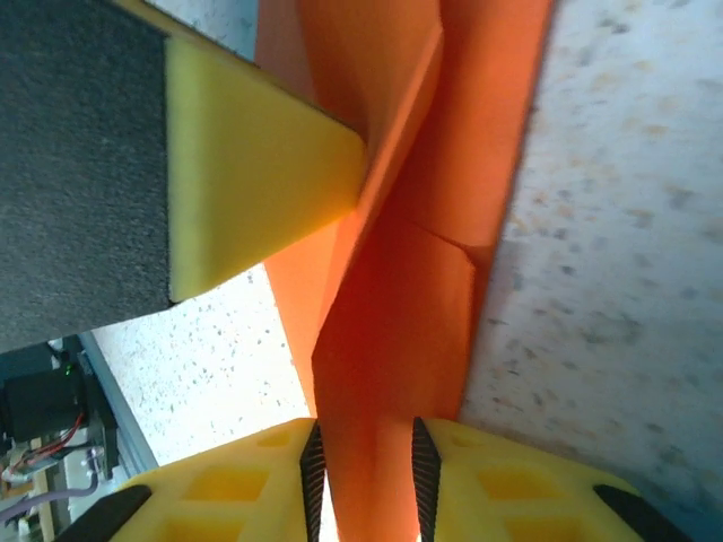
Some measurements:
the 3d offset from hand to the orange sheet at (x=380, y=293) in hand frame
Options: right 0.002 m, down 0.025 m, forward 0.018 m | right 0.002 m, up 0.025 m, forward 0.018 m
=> right 0.002 m, up 0.025 m, forward 0.018 m
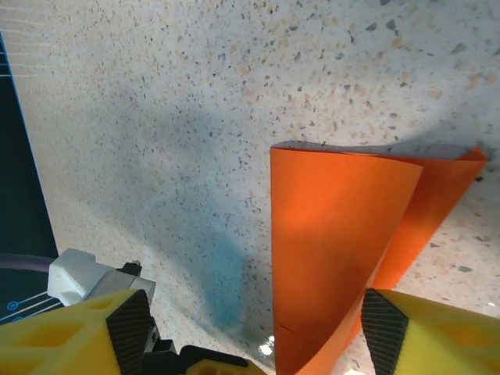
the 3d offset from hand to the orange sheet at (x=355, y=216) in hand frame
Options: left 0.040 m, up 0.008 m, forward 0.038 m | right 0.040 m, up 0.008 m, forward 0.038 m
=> right 0.040 m, up 0.008 m, forward 0.038 m
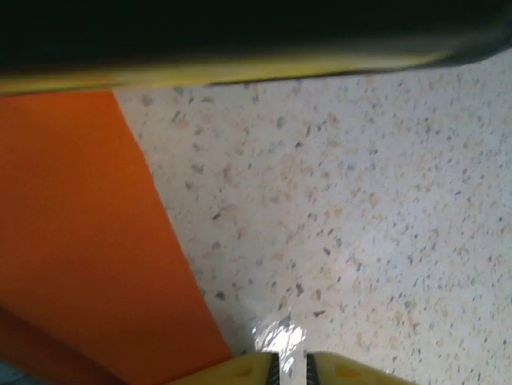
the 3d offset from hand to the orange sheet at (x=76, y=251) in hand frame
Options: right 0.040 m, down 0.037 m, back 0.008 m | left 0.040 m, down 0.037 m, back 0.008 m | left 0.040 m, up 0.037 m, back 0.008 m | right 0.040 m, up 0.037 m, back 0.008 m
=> left 0.040 m, up 0.037 m, back 0.008 m
